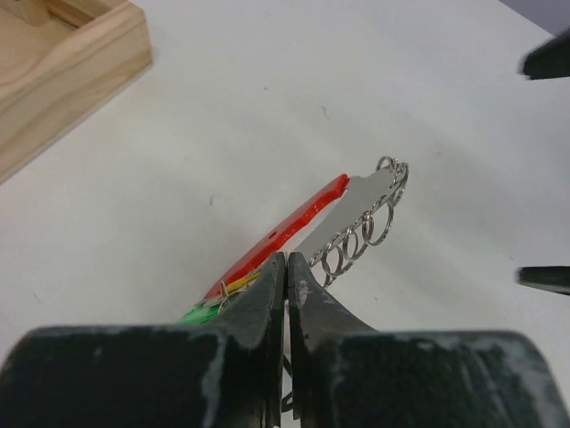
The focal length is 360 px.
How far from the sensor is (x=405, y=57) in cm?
38.4

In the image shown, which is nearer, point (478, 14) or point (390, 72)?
point (390, 72)

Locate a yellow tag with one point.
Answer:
(238, 284)

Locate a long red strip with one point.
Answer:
(291, 233)

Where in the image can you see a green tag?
(200, 313)

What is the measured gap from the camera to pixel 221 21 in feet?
1.18

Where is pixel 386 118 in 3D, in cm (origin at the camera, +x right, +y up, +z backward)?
(9.5, 9.0, -33.4)

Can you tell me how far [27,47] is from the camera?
29.4cm

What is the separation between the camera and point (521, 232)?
297 mm

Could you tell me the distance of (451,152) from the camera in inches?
12.87

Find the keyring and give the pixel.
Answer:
(360, 238)

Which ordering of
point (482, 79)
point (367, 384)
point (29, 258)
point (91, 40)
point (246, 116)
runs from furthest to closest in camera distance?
point (482, 79) > point (246, 116) > point (91, 40) > point (29, 258) > point (367, 384)

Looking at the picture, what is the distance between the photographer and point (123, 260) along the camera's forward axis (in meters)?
0.23

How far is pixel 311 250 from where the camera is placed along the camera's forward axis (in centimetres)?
17.5

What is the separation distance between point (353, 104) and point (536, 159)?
191mm

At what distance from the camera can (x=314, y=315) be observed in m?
0.08

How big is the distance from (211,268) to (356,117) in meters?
0.19

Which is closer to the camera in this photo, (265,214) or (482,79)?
(265,214)

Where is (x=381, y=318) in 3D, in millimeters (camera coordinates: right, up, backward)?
(66, -71, -241)

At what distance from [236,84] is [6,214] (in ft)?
0.65

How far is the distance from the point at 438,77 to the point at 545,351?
0.28 m
